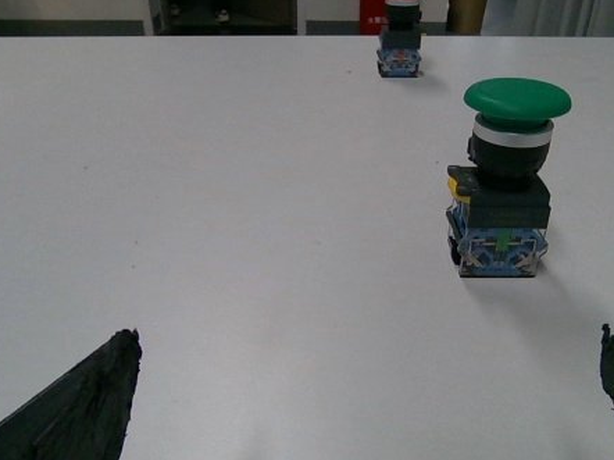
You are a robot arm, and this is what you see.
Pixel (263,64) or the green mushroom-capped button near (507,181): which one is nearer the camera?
Closer: the green mushroom-capped button near (507,181)
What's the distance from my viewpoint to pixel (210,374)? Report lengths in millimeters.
The depth is 196 mm.
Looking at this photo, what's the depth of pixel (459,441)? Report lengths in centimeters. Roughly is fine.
Maybe 17 cm.
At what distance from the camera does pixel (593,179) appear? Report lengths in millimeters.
Pixel (593,179) sits about 319 mm away.
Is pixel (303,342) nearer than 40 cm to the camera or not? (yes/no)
Yes
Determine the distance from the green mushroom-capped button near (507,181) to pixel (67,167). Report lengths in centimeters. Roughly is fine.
It's about 26 cm.
